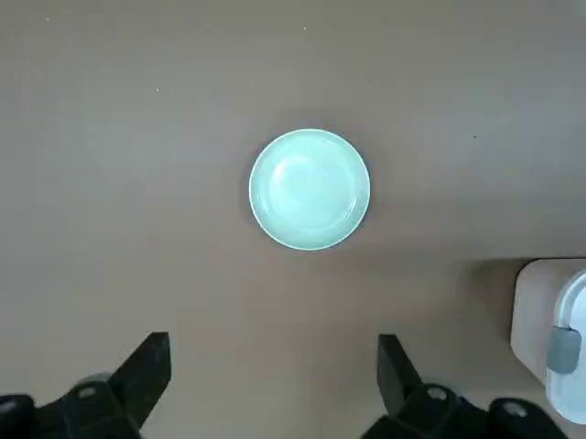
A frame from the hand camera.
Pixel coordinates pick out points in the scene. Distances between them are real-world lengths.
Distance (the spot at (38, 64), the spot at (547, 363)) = 917 millimeters
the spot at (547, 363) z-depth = 517 millimeters
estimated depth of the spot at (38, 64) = 574 millimeters
